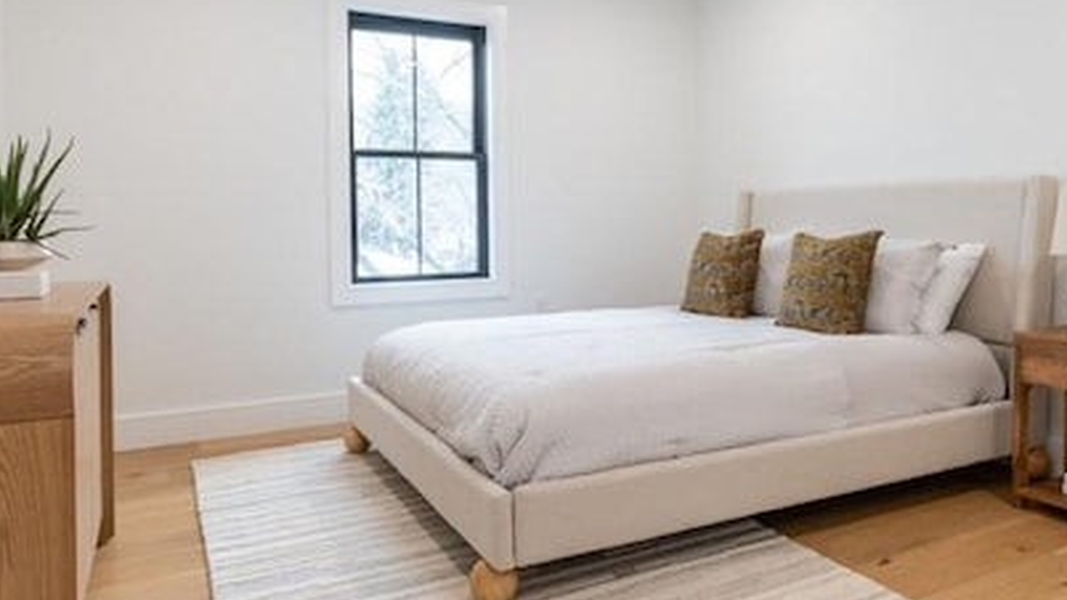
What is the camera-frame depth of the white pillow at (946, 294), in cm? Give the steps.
Edges: (968, 242), (923, 334)
Real size parallel to the image plane ≈ 40.5 cm
Size in pixels = √((968 - 923)² + (334 - 242)²) = 102 px
Focal length ≈ 780 px
Depth = focal length · real size / size in pixels = 780 · 40.5 / 102 = 309.7 cm
